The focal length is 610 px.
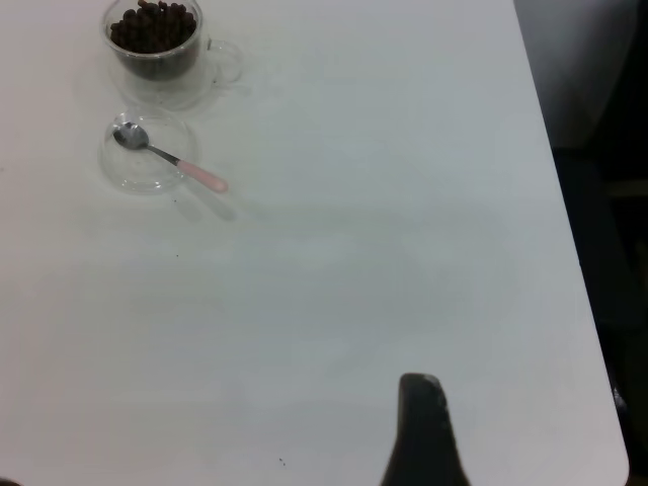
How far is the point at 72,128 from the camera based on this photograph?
1.856ft

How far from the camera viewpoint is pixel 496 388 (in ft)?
1.53

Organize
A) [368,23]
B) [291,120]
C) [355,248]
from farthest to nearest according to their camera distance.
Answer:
[368,23], [291,120], [355,248]

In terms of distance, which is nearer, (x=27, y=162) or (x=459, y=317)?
(x=459, y=317)

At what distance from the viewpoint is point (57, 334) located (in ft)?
1.56

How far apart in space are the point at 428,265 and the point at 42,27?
45.3cm

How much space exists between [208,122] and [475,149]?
9.84 inches

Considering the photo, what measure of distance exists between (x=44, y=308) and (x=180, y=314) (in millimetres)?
105

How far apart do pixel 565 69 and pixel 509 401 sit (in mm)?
751

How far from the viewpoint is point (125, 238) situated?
0.52m

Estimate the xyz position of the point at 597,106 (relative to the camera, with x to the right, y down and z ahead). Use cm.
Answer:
(48.8, -24.9, 108.9)

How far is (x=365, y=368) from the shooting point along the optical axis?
471 mm

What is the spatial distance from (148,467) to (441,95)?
0.42m

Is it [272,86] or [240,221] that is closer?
[240,221]

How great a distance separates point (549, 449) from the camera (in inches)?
17.64

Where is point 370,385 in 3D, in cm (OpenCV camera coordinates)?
(3.9, 10.3, 46.5)

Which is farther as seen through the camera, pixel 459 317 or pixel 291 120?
pixel 291 120

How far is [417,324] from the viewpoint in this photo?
0.49m

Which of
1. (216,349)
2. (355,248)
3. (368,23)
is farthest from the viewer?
(368,23)

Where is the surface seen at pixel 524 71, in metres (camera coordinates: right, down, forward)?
(0.206, -0.178, 0.622)

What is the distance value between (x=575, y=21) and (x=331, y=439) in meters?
0.80

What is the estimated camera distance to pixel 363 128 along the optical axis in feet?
1.91

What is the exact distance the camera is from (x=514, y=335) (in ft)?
1.60
